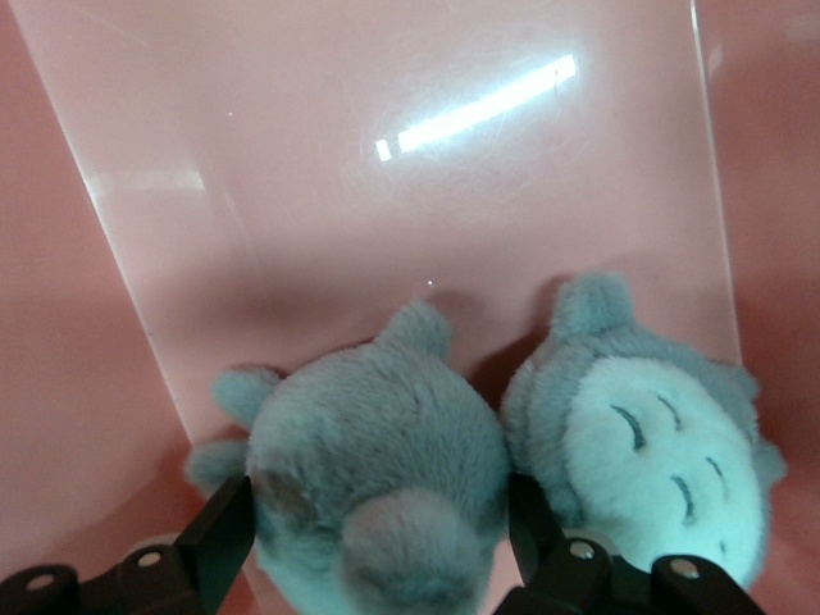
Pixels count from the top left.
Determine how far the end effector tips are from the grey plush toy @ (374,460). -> 1.6 inches from the fingertips.
